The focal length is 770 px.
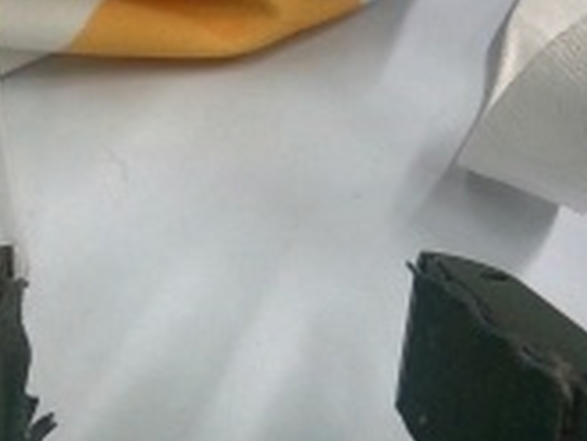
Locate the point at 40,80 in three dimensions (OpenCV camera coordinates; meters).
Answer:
(-0.058, -0.032, 0.172)

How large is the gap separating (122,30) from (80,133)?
0.079 ft

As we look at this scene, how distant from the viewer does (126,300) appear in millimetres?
136

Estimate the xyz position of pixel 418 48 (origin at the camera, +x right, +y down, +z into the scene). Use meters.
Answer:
(0.029, -0.041, 0.200)

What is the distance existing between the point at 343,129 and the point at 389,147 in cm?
1.1

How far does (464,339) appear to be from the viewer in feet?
0.26

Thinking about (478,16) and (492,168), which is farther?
(478,16)

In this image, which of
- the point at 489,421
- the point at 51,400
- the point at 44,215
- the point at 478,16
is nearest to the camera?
the point at 489,421

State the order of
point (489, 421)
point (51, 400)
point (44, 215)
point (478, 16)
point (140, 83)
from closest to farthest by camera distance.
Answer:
1. point (489, 421)
2. point (51, 400)
3. point (44, 215)
4. point (140, 83)
5. point (478, 16)

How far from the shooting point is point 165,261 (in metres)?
0.14

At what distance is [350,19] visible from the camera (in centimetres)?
20.4

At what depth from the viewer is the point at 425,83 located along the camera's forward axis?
0.626ft

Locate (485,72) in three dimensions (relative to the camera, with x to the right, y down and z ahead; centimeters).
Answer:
(4.4, -3.4, 19.8)

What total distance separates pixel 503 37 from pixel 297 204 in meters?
0.08

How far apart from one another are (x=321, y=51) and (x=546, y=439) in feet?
0.46

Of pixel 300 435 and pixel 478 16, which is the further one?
pixel 478 16

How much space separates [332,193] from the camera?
16.2 centimetres

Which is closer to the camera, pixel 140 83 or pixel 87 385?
pixel 87 385

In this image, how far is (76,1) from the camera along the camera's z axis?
16.3 cm

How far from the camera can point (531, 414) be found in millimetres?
69

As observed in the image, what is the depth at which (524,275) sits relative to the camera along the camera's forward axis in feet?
0.51

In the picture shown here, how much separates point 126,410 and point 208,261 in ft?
0.11

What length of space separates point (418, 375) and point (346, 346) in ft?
0.16
